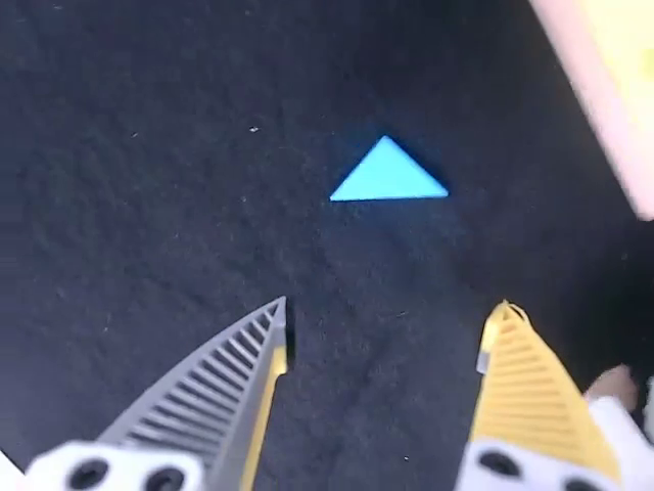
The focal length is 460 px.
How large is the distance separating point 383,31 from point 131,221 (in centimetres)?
13.8

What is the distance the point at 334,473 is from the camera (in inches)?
9.54

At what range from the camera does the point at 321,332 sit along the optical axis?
0.22 m

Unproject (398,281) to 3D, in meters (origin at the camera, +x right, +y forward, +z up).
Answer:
(0.036, 0.206, -0.018)

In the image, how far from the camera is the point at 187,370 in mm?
97

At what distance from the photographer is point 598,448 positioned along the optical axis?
7.7 centimetres

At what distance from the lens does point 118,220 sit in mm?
218

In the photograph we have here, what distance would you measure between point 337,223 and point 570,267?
98mm

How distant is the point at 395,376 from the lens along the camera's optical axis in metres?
0.22

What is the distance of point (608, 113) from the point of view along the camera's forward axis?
0.17m

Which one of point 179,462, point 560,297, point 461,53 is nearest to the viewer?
point 179,462

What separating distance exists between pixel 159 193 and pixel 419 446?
174mm

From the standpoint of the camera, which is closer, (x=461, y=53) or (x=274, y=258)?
(x=461, y=53)

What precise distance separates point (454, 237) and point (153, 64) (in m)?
0.15

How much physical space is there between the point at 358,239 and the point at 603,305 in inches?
4.17

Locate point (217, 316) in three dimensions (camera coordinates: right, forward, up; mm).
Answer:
(-48, 225, -37)

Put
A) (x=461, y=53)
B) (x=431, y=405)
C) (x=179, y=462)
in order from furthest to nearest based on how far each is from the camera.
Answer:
(x=431, y=405)
(x=461, y=53)
(x=179, y=462)

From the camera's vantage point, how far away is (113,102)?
0.667 ft

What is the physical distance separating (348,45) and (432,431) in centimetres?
17.9

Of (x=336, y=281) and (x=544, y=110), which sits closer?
(x=544, y=110)

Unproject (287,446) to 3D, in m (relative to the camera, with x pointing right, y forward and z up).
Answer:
(-0.015, 0.242, -0.107)

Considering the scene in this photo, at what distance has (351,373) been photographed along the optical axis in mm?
223

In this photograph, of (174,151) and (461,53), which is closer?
(461,53)
